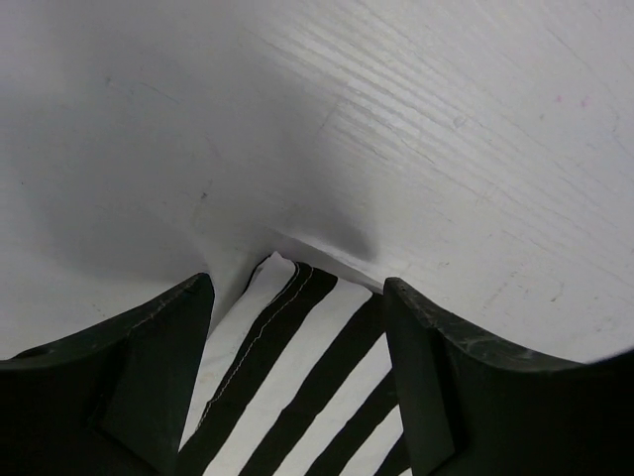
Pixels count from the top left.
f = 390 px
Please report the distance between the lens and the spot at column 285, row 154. Close to 13.1cm.
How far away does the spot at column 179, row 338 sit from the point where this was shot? I'd estimate 11.5cm.
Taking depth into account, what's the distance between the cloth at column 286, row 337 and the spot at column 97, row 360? Just about 10.6cm.
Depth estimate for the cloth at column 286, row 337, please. 17.2cm.
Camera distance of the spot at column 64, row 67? The camera is 10.9cm from the spot at column 64, row 67.
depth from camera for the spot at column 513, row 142 Depth: 14.2cm.
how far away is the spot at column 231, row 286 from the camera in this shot It's roughly 15.5cm from the lens.
